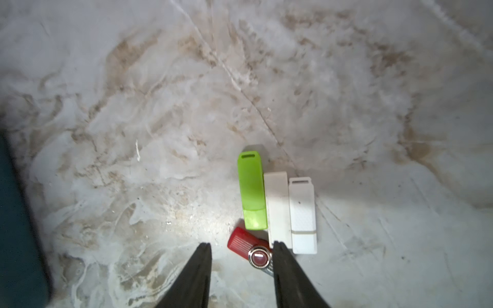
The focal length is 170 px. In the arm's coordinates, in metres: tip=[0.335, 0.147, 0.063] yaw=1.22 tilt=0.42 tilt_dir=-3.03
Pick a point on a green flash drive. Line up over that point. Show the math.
Green flash drive: pixel (252, 189)
Spot straight below the gripper: (254, 217)
Gap right in the picture: about -0.002 m
Gap up in the picture: about 0.022 m
Picture right, in the arm's axes = (cos(yaw), sin(yaw)) = (cos(1.22), sin(1.22)) = (0.344, 0.939)
Picture up, in the arm's axes = (-sin(yaw), cos(yaw)) = (-0.939, 0.344)
Move = gap right * picture right + gap up * picture up = -0.002 * (0.344, 0.939) + 0.022 * (-0.939, 0.344) = (-0.021, 0.006) m
New position = tip + move = (0.335, 0.147) + (-0.021, 0.006) = (0.314, 0.153) m
Distance to move = sqrt((-0.021)^2 + 0.006^2) = 0.022 m
Already lined up (within 0.02 m)? 0.022 >= 0.02, so no
